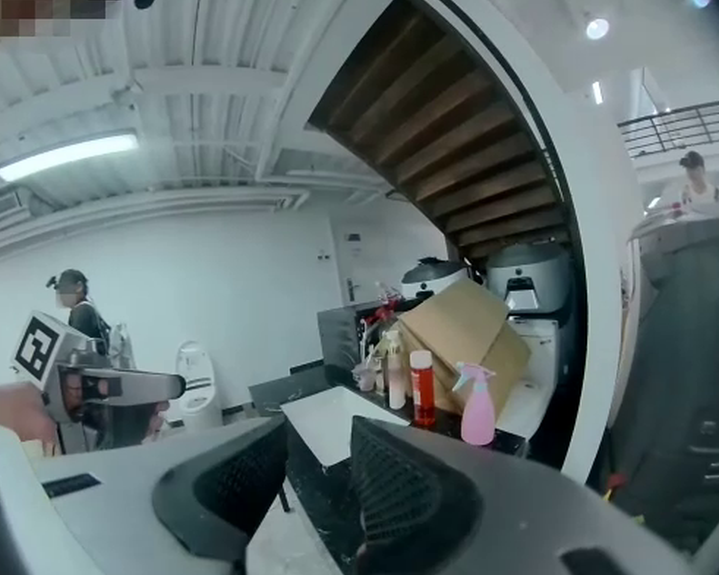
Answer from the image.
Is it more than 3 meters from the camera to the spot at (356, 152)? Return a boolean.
False
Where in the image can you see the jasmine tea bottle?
I can't spot any jasmine tea bottle.
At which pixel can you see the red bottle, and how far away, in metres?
(422, 384), 0.6 meters
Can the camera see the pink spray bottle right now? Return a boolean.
True
